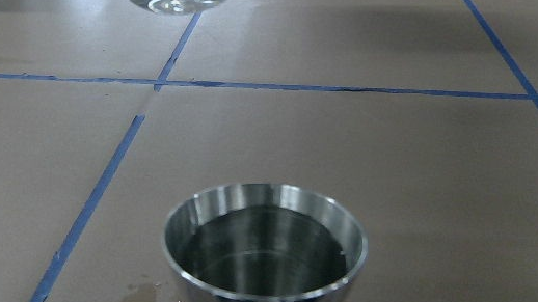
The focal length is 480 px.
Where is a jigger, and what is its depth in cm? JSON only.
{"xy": [266, 256], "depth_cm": 15.1}
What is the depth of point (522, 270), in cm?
32.0
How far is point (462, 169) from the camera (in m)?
0.409
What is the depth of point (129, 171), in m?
0.430
